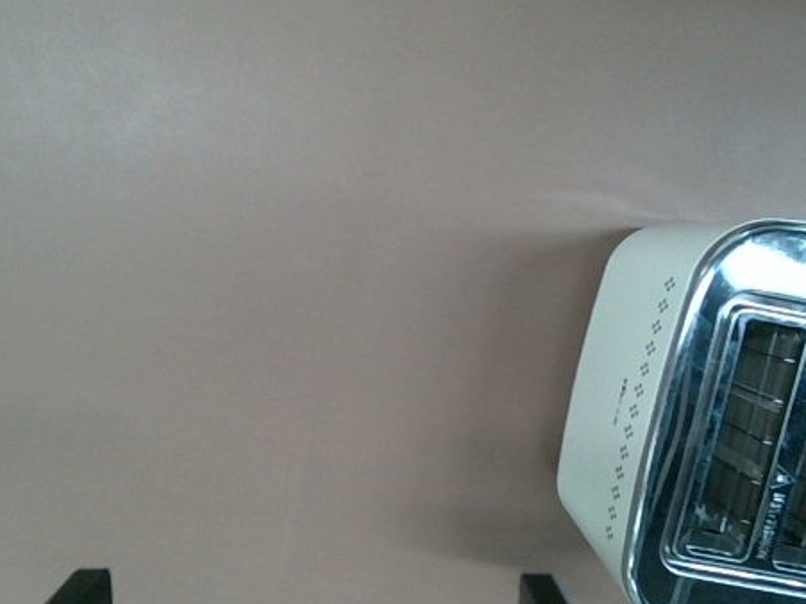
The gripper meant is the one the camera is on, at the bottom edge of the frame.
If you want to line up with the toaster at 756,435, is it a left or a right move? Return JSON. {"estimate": "right"}
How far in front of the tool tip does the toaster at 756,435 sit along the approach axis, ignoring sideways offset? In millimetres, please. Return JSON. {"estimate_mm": 228}
